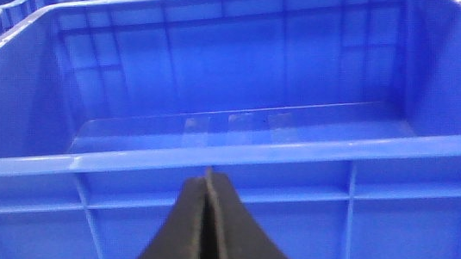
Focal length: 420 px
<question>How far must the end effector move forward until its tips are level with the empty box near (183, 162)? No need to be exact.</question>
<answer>8cm</answer>
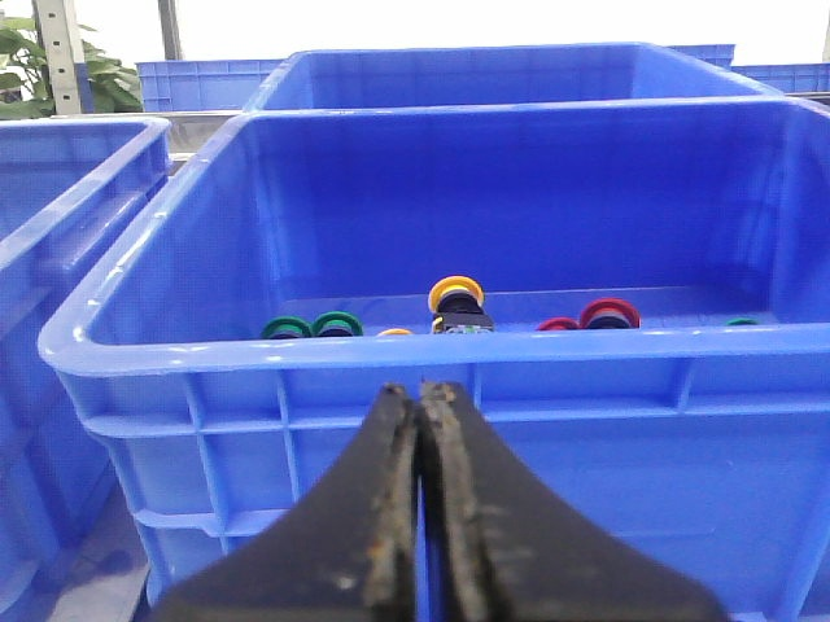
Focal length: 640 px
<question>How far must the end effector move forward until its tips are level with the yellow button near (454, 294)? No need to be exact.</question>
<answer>30cm</answer>
